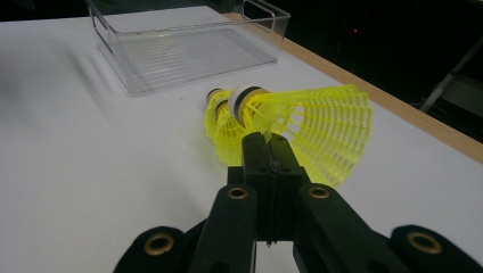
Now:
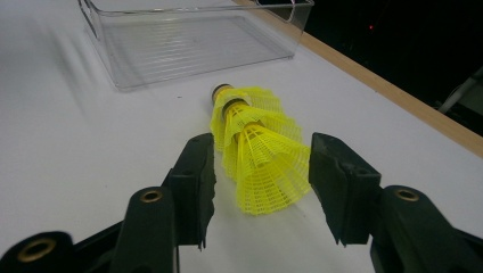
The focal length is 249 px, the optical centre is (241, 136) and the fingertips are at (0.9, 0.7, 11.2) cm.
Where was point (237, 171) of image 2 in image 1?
[230, 158]
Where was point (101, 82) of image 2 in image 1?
[115, 89]
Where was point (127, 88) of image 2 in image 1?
[137, 93]
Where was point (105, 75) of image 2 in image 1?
[118, 83]
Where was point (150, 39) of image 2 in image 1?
[153, 52]
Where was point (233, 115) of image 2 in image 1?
[223, 114]
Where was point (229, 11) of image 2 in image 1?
[221, 26]
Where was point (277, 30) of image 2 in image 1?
[261, 38]
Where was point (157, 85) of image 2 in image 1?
[162, 90]
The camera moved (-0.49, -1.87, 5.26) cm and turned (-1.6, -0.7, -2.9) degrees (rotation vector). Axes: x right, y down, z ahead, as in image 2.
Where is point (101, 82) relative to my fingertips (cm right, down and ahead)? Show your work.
Same point in image 1: (115, 89)
Lens distortion: small
Corrected for the turn = (115, 89) rotated by (1.6, 0.7, 2.9) degrees = (121, 76)
Shift in x = 121 - 101 = 20 px
Pixels from centre = 121 - 241 = -120 px
Depth = (focal length · move right - pixels from centre · move ahead) / shift = (249 · (-0.49) - (-120) · 5.26) / 20 = (-122.01 - (-631.2)) / 20 = 509.19 / 20 = 25.5 cm
Right of the camera = (x - centre x) · depth / focal length = (101 - 241) · 25.5 / 249 = -14.3 cm
Down from the camera = (y - centre y) · depth / focal length = (82 - 136) · 25.5 / 249 = -5.5 cm
Offset = (right, down, depth) - fingertips = (-14.3, -5.5, 25.5) - (0.9, 0.7, 11.2) = (-15.2, -6.2, 14.3) cm
Is that point where the fingertips would close? no
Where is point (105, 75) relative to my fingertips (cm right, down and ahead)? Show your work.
Same point in image 1: (118, 83)
Lens distortion: small
Corrected for the turn = (118, 83) rotated by (1.6, 0.7, 2.9) degrees = (124, 70)
Shift in x = 124 - 105 = 19 px
Pixels from centre = 124 - 241 = -117 px
Depth = (focal length · move right - pixels from centre · move ahead) / shift = (249 · (-0.49) - (-117) · 5.26) / 19 = (-122.01 - (-615.42)) / 19 = 493.41 / 19 = 26.0 cm
Right of the camera ≈ -14.4 cm
Down from the camera ≈ -6.4 cm
Offset = (right, down, depth) - fingertips = (-14.4, -6.4, 26.0) - (0.9, 0.7, 11.2) = (-15.3, -7.1, 14.8) cm
Is that point where the fingertips would close? no
